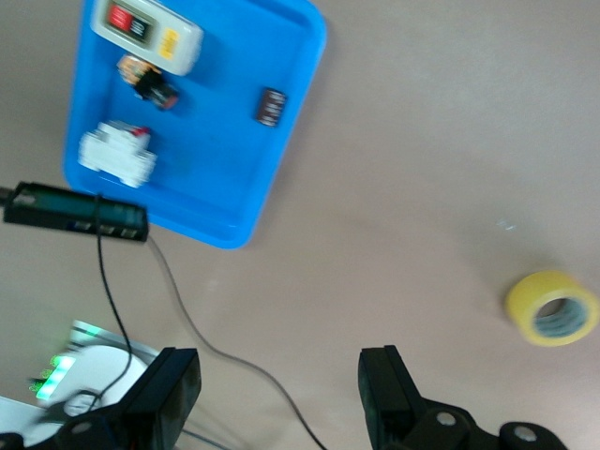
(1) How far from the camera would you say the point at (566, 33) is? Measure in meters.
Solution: 0.423 meters
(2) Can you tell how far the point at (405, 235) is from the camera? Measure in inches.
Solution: 21.4 inches
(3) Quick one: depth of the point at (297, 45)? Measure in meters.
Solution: 0.437 meters
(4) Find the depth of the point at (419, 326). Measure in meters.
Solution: 0.614 meters
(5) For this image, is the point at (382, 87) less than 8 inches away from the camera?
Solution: no
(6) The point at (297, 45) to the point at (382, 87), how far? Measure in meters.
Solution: 0.116 meters
